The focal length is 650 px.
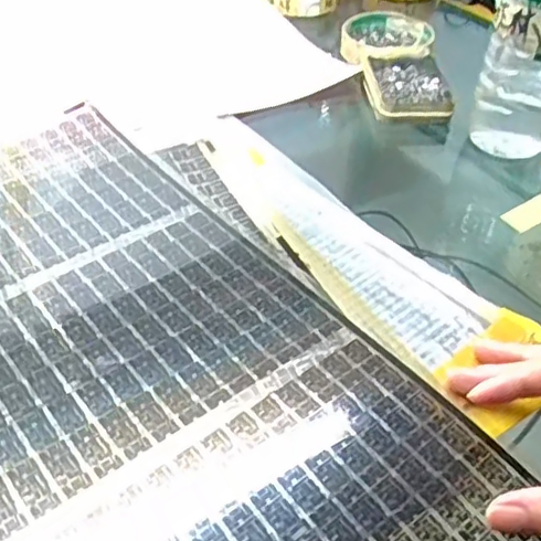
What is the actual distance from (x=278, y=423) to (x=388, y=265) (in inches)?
5.36

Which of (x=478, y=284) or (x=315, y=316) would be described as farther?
(x=478, y=284)

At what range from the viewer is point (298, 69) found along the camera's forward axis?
1.992ft

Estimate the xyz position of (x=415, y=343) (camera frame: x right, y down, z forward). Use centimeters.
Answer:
(7.7, 3.9, 34.3)

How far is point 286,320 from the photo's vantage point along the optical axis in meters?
0.351

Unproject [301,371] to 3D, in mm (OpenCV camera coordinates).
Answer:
(16, 51, 323)

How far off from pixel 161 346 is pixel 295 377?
7.2 cm

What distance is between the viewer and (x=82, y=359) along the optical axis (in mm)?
326

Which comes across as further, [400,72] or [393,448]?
[400,72]

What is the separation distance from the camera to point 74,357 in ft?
1.074

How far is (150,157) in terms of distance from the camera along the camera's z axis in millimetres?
467

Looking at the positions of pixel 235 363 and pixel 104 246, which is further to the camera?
pixel 104 246

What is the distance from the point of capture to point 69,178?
17.63 inches

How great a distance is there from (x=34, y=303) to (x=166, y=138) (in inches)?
7.12

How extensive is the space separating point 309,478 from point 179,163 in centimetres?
26.2

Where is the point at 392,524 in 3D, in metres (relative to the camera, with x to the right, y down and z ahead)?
(0.051, 0.107, 0.265)

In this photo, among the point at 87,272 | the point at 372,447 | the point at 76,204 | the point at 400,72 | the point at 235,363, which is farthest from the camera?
the point at 400,72

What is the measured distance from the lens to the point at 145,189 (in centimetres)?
44.0

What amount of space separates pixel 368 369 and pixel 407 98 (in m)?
0.298

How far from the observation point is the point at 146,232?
0.407 m

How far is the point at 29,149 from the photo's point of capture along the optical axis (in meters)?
0.466

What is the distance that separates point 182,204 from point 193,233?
3.3 cm

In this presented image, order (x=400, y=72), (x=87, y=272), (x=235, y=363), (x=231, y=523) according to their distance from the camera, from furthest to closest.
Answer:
1. (x=400, y=72)
2. (x=87, y=272)
3. (x=235, y=363)
4. (x=231, y=523)
